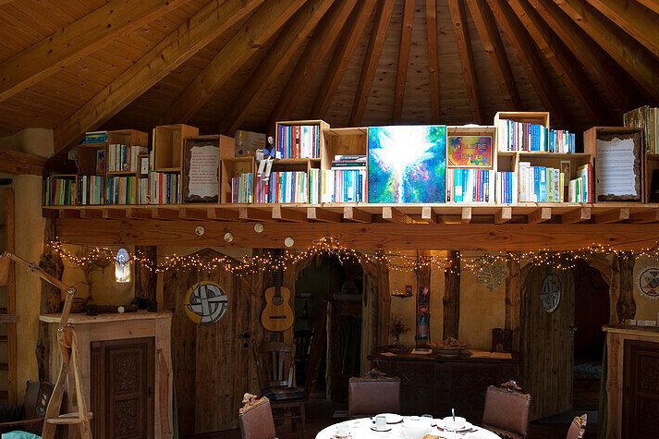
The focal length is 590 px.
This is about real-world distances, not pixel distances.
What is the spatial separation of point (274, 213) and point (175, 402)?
2655 mm

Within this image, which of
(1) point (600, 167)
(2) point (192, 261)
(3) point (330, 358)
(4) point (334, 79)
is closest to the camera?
(1) point (600, 167)

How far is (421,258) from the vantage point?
7.42 m

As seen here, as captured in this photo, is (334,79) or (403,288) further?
(403,288)

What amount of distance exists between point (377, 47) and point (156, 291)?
3770 millimetres

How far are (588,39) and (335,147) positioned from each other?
93.5 inches

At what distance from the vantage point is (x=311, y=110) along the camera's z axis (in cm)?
671

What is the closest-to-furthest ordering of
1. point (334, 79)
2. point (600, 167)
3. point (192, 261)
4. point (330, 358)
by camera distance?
point (600, 167) → point (334, 79) → point (192, 261) → point (330, 358)

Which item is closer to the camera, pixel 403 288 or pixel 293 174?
pixel 293 174

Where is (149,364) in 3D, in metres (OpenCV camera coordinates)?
(-1.84, 1.50, 6.22)

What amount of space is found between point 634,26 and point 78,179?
494cm

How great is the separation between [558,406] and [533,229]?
3595mm

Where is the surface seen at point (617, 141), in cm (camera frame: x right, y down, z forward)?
(239, -65, 476)

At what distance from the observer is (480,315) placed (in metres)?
7.33

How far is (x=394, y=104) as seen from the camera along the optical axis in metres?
6.51

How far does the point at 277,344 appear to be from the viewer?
7.28 metres

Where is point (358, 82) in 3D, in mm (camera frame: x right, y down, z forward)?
(309, -1401, 6227)

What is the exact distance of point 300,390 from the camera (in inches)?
265

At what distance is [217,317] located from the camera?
7.39 m

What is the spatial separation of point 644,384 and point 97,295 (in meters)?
5.85

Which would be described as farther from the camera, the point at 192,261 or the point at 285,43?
the point at 192,261

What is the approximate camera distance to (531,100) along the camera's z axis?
6.22 metres

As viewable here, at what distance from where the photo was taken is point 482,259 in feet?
23.9
